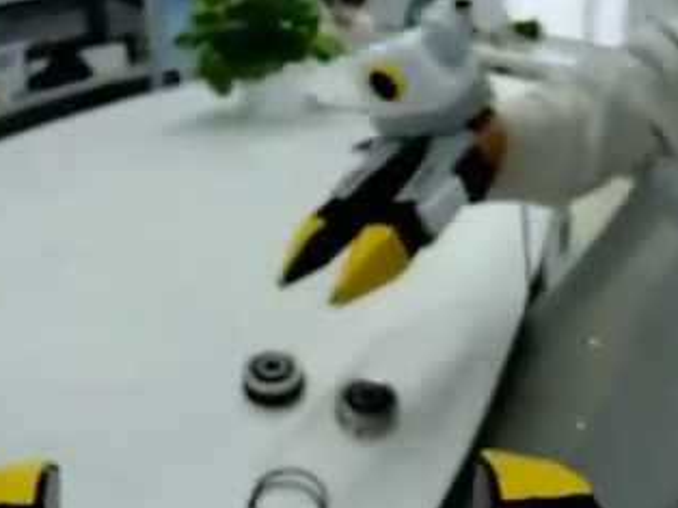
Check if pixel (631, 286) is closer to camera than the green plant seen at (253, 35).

yes

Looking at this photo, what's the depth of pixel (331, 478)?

25.4 centimetres

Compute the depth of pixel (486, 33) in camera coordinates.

396.0 centimetres

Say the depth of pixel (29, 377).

29.2 centimetres

